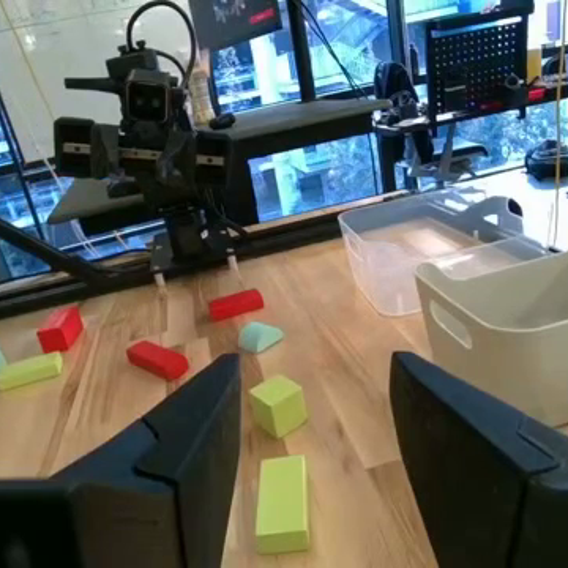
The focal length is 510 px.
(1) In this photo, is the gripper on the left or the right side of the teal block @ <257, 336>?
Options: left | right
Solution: right
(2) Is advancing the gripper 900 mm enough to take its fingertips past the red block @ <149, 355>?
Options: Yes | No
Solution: Yes
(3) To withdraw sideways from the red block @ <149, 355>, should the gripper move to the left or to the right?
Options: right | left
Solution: right
